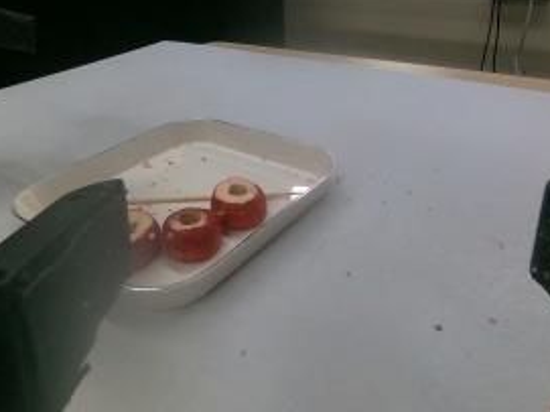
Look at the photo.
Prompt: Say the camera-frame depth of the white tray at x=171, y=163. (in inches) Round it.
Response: ~12 in

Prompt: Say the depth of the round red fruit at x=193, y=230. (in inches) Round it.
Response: ~8 in

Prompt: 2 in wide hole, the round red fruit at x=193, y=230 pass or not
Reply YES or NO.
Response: YES

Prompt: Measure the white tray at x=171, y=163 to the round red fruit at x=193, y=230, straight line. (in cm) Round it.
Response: ~12 cm

